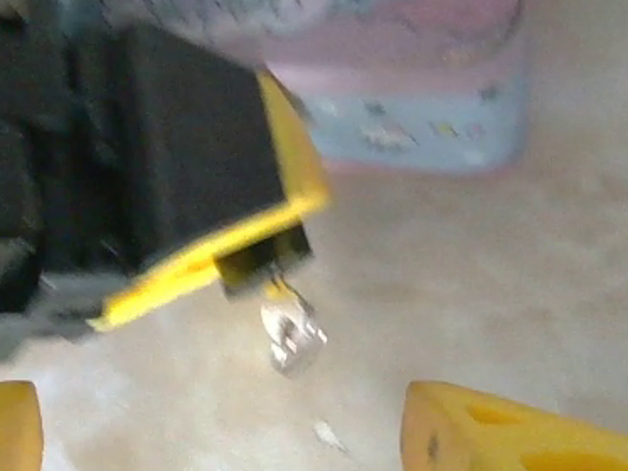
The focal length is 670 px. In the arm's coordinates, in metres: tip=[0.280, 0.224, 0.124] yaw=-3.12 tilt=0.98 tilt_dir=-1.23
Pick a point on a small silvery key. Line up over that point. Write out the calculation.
Small silvery key: pixel (290, 330)
Where the gripper would land: (394, 451)
Gap right in the picture ≈ -0.029 m
Gap up in the picture ≈ 0.038 m
Picture right, in the arm's axes = (cos(yaw), sin(yaw)) = (cos(-3.12), sin(-3.12)) = (-1.000, -0.022)
Picture up, in the arm's axes = (-sin(yaw), cos(yaw)) = (0.022, -1.000)
Move = gap right × picture right + gap up × picture up = -0.029 × (-1.000, -0.022) + 0.038 × (0.022, -1.000) = (0.030, -0.037) m
Target = tip + move = (0.280, 0.224) + (0.030, -0.037) = (0.310, 0.187) m
Length of the move = √(0.030² + (-0.037)²) = 0.048 m
Already lined up (within 0.02 m)? 0.048 ≥ 0.02, so no
